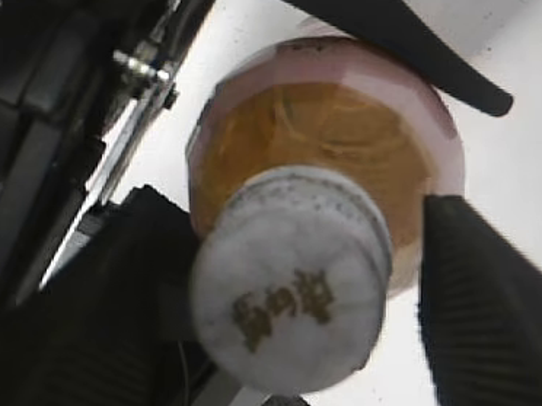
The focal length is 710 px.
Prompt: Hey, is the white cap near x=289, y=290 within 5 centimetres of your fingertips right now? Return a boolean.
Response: true

